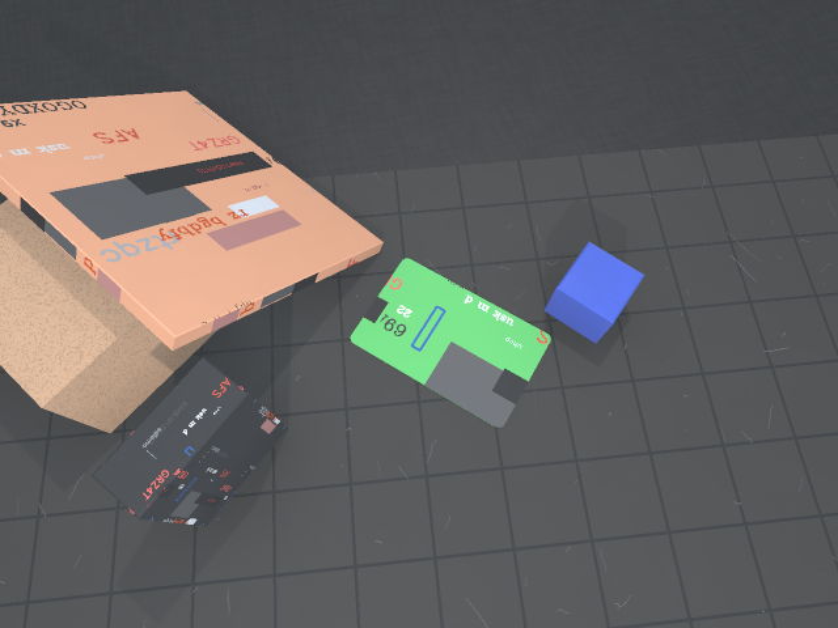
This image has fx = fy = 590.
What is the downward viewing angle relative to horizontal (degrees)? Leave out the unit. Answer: 69
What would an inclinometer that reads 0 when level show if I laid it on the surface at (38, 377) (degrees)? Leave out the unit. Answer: 0
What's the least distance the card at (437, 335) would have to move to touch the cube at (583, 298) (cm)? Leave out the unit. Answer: 0.9
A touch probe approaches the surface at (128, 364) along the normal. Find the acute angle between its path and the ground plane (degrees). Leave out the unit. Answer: 0
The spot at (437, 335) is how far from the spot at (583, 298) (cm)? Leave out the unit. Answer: 7.2
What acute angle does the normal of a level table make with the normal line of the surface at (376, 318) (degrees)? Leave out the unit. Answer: 0
